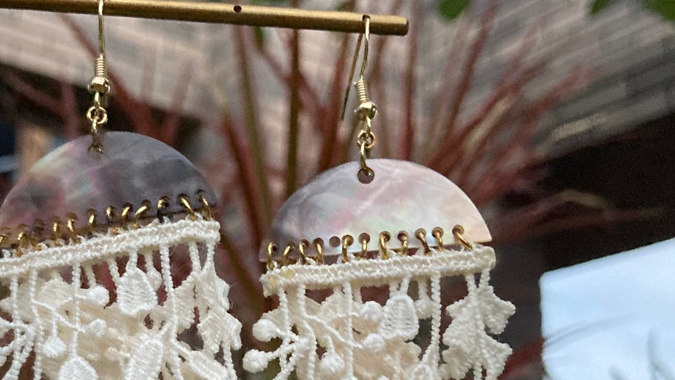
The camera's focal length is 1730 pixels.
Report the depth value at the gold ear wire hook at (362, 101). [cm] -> 24.8 cm.
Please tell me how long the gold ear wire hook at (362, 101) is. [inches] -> 0.9 in.
